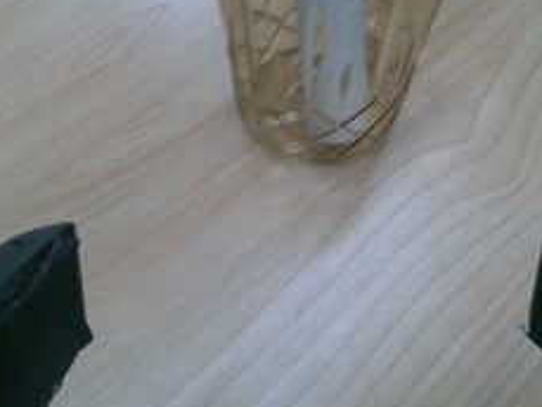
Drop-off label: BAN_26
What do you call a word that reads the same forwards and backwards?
It is called a palindrome.

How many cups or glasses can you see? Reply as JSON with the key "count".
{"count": 1}

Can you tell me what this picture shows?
An amber-tinted patterned glass with a pale, stick-like object in it stands on a light wood-grain surface, with dark gripper fingers at the edges of the view.

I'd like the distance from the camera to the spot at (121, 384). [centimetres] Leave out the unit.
17.5

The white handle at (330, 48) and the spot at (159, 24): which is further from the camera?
spot at (159, 24)

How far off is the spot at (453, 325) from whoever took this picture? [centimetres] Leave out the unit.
18.4

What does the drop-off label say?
BAN_26

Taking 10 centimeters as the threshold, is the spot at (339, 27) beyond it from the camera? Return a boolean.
true

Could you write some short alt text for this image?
A patterned amber glass holding a pale object on a light wood-grain surface.

